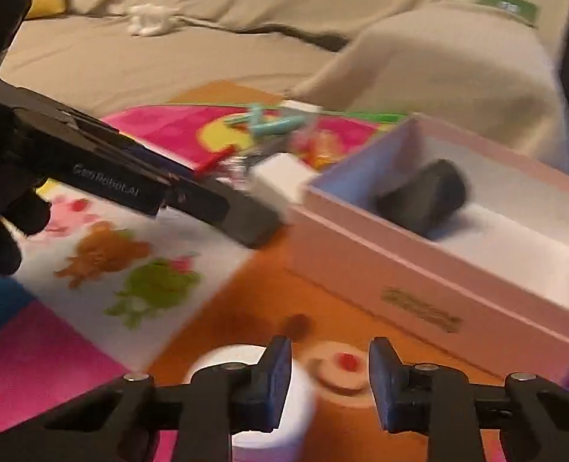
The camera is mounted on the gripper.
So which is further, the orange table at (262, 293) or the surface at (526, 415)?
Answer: the orange table at (262, 293)
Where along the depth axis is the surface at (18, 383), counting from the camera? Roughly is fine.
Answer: about 0.21 m
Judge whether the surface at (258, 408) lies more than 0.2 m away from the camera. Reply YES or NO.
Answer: NO
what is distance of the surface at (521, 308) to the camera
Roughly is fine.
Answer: about 0.21 m
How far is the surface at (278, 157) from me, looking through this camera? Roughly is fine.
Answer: about 0.36 m
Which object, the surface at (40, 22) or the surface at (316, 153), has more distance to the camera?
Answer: the surface at (40, 22)
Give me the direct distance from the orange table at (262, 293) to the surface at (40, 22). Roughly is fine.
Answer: about 1.49 m
